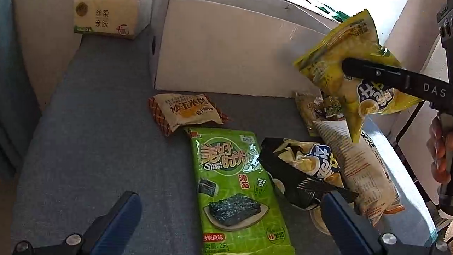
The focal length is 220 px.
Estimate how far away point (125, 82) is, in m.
0.250
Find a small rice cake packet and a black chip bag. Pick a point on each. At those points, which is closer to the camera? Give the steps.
Small rice cake packet: pixel (186, 111), depth ≈ 22.1 cm
Black chip bag: pixel (293, 167), depth ≈ 16.0 cm
Comparison: 16.0 < 22.1
Answer: black chip bag
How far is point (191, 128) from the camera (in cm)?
21.3
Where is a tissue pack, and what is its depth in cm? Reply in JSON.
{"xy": [109, 15], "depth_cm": 28.6}
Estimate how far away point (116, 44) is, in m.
0.305
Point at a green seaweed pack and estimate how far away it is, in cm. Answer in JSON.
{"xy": [240, 203], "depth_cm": 17.2}
